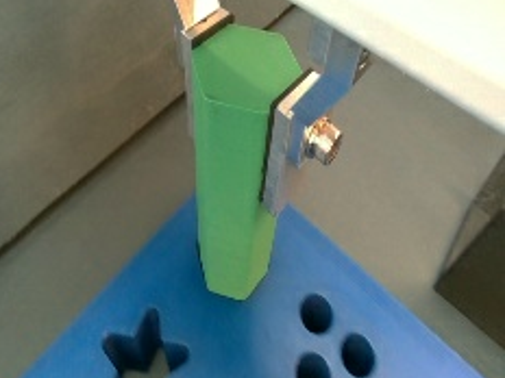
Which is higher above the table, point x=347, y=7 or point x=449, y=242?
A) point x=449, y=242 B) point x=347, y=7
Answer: B
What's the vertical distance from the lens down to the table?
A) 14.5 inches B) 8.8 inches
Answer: B
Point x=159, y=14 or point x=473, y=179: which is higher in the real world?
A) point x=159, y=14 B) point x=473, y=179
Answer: A
